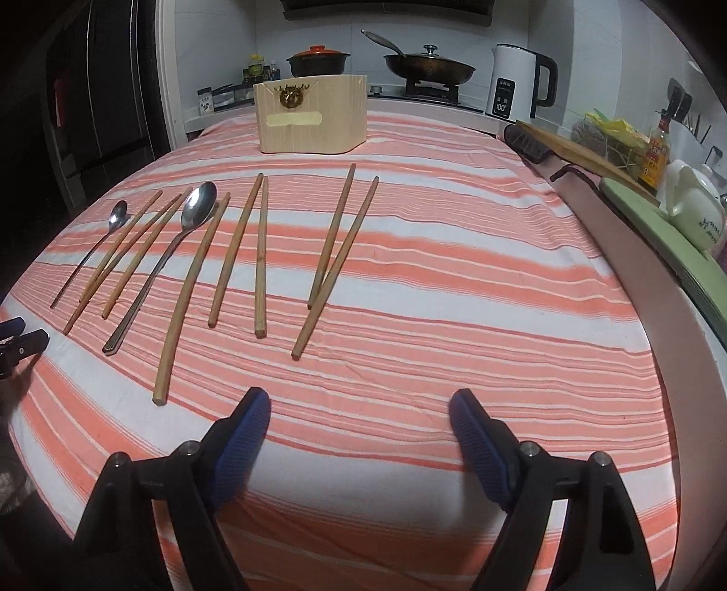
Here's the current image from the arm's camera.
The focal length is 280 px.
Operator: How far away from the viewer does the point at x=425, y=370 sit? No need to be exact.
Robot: 13 centimeters.
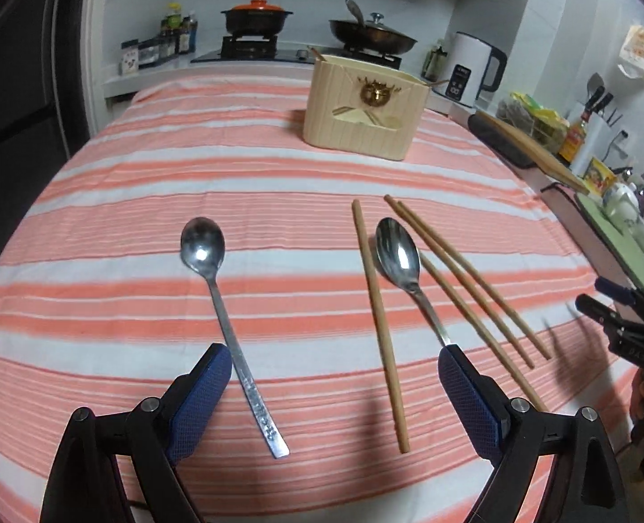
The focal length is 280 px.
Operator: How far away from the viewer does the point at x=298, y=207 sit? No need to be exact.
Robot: 27 centimeters.
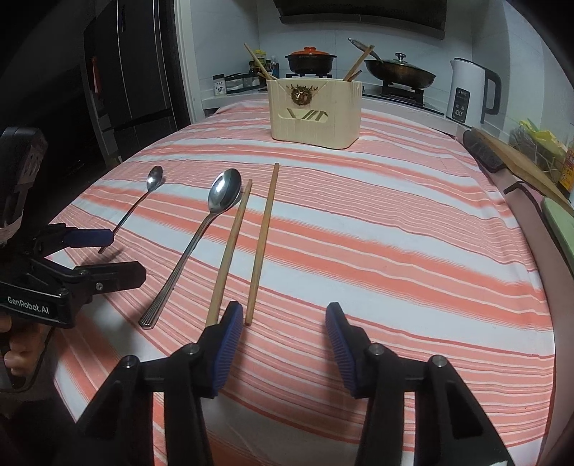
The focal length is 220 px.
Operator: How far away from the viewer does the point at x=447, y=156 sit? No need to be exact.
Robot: 34 centimeters.
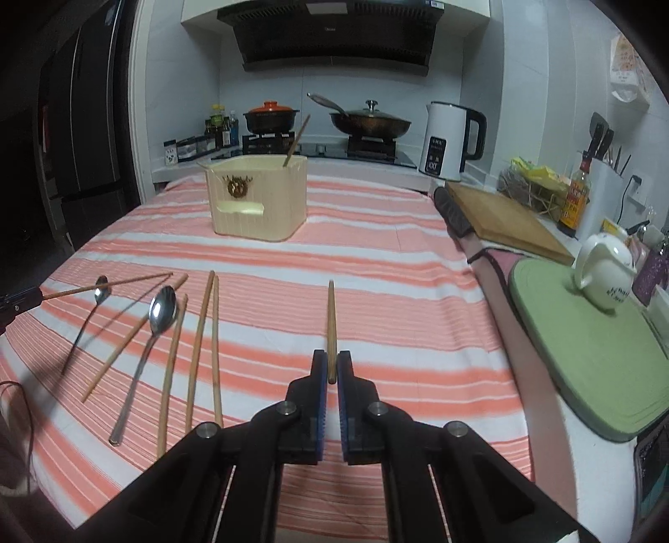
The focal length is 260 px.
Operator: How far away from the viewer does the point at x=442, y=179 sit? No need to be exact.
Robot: 66 centimeters.
